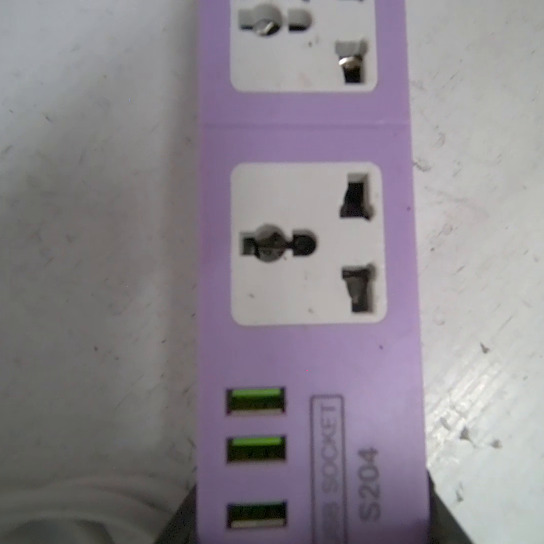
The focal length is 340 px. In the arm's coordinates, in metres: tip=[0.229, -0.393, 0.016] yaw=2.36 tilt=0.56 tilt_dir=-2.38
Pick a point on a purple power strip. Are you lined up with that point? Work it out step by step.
Purple power strip: pixel (349, 425)
Where the gripper would land: (307, 485)
Error right in the image ~ 0.009 m
Error up in the image ~ 0.021 m
Image right, in the arm's axes = (cos(yaw), sin(yaw)) = (cos(2.36), sin(2.36)) = (-0.710, 0.704)
Image up, in the arm's axes = (-sin(yaw), cos(yaw)) = (-0.704, -0.710)
Move = error right * image right + error up * image up = 0.009 * (-0.710, 0.704) + 0.021 * (-0.704, -0.710) = (-0.021, -0.009) m
New position = tip + move = (0.229, -0.393) + (-0.021, -0.009) = (0.208, -0.402) m
Length of the move = sqrt((-0.021)**2 + (-0.009)**2) = 0.023 m
Lined up (within 0.02 m)? 0.023 >= 0.02, so no
